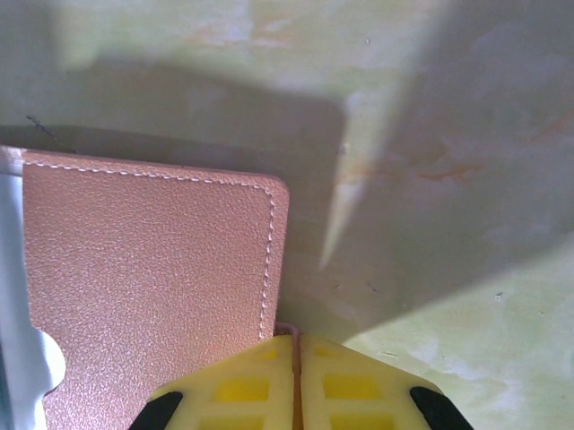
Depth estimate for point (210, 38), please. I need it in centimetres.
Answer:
Roughly 7.5 cm.
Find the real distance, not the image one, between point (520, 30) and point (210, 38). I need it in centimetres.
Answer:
My estimate is 6.5 cm.
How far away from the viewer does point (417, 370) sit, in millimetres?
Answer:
The depth is 98 mm.
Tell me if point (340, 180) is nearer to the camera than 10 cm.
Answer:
yes
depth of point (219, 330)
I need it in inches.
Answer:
3.5 in or so.
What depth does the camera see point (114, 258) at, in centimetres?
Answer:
About 8.4 cm from the camera.
